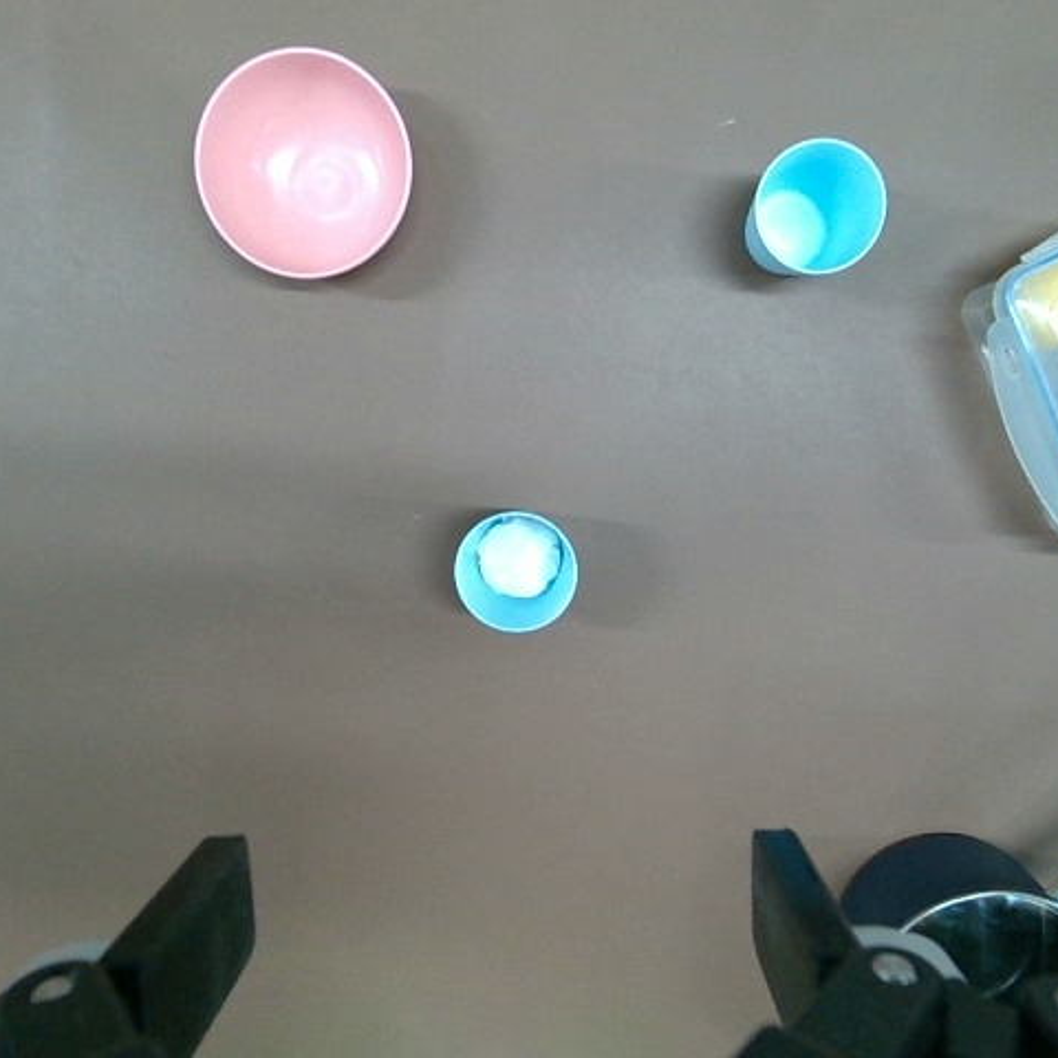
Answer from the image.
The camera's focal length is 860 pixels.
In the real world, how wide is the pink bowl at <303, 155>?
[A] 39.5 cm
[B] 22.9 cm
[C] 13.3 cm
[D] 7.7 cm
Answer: [C] 13.3 cm
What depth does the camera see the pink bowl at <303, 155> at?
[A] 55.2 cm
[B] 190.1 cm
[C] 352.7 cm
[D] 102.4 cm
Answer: [A] 55.2 cm
